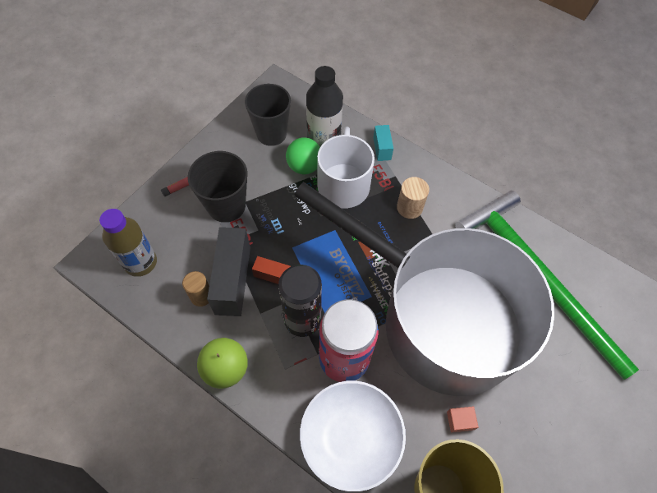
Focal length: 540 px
whether the bottle at (127, 243) is farther from the viewer than the jar at (346, 340)
Answer in JSON.
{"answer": true}

How much farther from the viewer is pixel (107, 199) than pixel (482, 424) (mm)? Answer in JSON.
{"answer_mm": 947}

Distance of the cup at (220, 183) relative to the jar at (346, 340) (mm)? Answer in JSON.
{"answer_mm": 371}

At what distance from the camera does pixel (337, 319) appear (mm)? Answer in JSON.
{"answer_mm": 630}

I need the actual distance from the bottle at (127, 243) to the hammer at (558, 288), not the on-screen one. [mm] Answer in JSON.
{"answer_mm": 609}

I need to know which is nearer the camera, pixel (481, 450) or the hammer at (558, 288). Answer in JSON.
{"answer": "pixel (481, 450)"}

What is the true 3D distance from pixel (456, 68) to pixel (107, 199) (mm)? Answer in JSON.
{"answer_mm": 1274}

